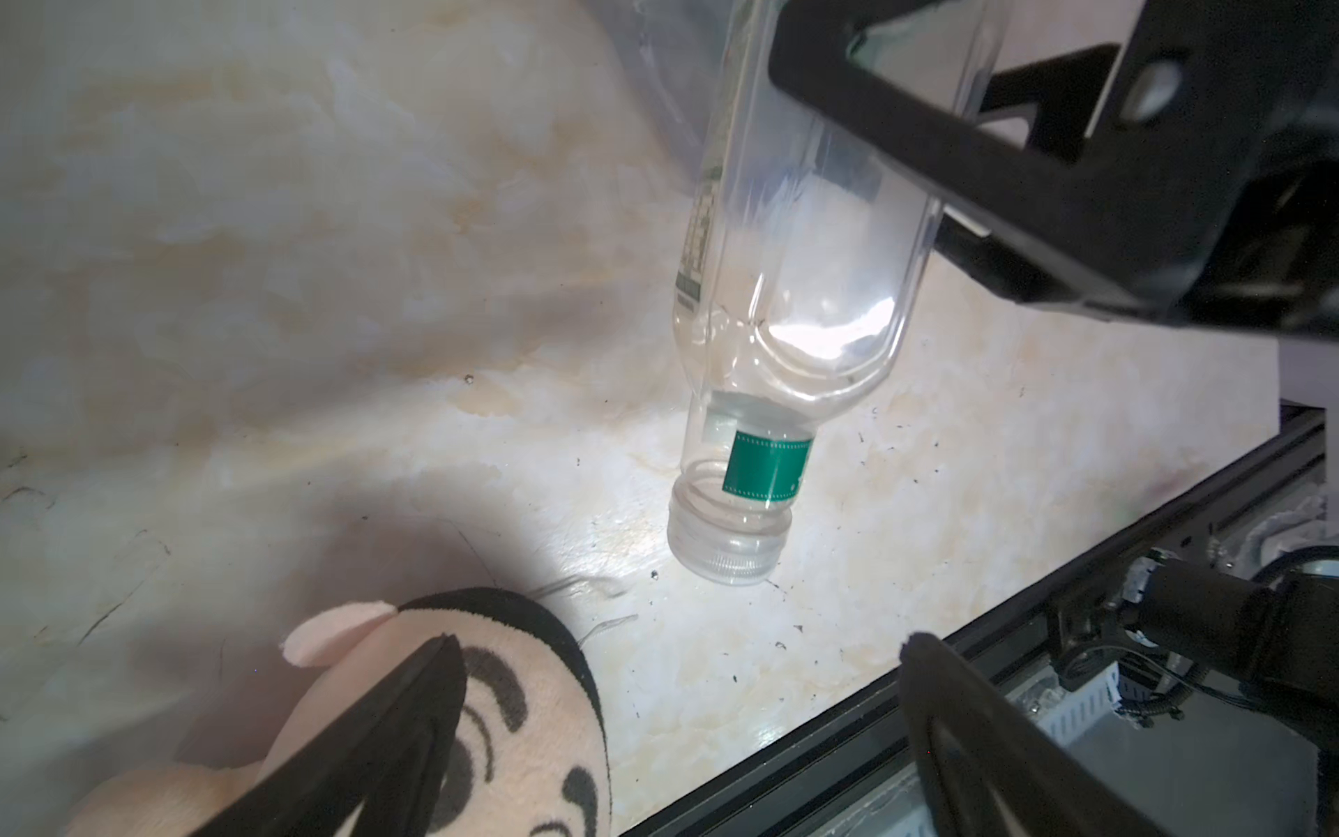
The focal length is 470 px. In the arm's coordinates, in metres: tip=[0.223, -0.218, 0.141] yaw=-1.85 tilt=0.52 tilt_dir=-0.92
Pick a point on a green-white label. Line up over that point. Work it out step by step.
Green-white label: at (764, 469)
Going straight down, the gripper lands at: (578, 500)
Error right in the picture ≈ 0.036 m
Error up in the picture ≈ 0.031 m
Picture right, in the arm's axes = (cos(yaw), sin(yaw)) = (cos(-1.85), sin(-1.85)) = (-0.276, -0.961)
Picture up, in the arm's axes = (-sin(yaw), cos(yaw)) = (0.961, -0.276)
Move = error right · picture right + error up · picture up = 0.036 · (-0.276, -0.961) + 0.031 · (0.961, -0.276) = (0.020, -0.043) m
New position = tip + move = (0.223, -0.218) + (0.020, -0.043) = (0.243, -0.261) m
Distance to move = √(0.020² + (-0.043)²) = 0.047 m
Already lined up (within 0.02 m)? 0.047 ≥ 0.02, so no
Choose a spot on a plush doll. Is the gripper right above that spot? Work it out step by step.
Plush doll: at (527, 762)
Going straight down, the gripper lands at: (578, 500)
Error right in the picture ≈ -0.027 m
Error up in the picture ≈ -0.055 m
Picture right, in the arm's axes = (cos(yaw), sin(yaw)) = (cos(-1.85), sin(-1.85)) = (-0.276, -0.961)
Picture up, in the arm's axes = (-sin(yaw), cos(yaw)) = (0.961, -0.276)
Move = error right · picture right + error up · picture up = -0.027 · (-0.276, -0.961) + (-0.055) · (0.961, -0.276) = (-0.045, 0.041) m
New position = tip + move = (0.223, -0.218) + (-0.045, 0.041) = (0.178, -0.177) m
Distance to move = √((-0.045)² + 0.041²) = 0.061 m
Lined up (within 0.02 m)? 0.061 ≥ 0.02, so no
